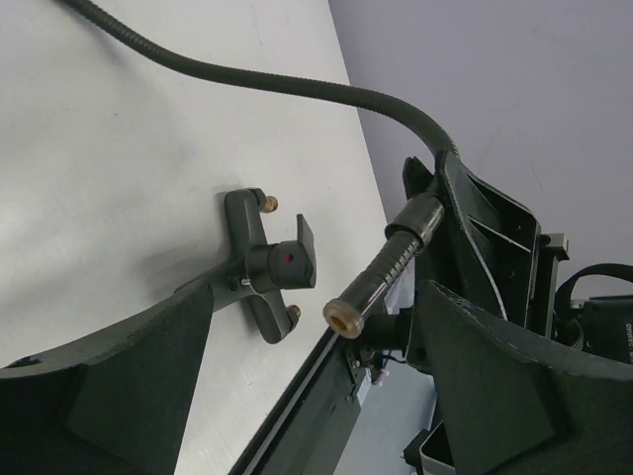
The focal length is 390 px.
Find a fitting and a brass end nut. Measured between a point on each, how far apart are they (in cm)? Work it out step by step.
Fitting: pixel (267, 262), depth ≈ 38.5 cm
Brass end nut: pixel (342, 317), depth ≈ 15.1 cm
Difference across the image ≈ 6.1 cm
Depth difference = 38.5 − 15.1 = 23.4 cm
Distance = √(difference across the image² + depth difference²) = √(6.1² + 23.4²) = 24.2 cm
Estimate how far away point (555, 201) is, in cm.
77.0
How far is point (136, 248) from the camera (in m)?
0.328
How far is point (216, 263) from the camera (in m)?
0.405
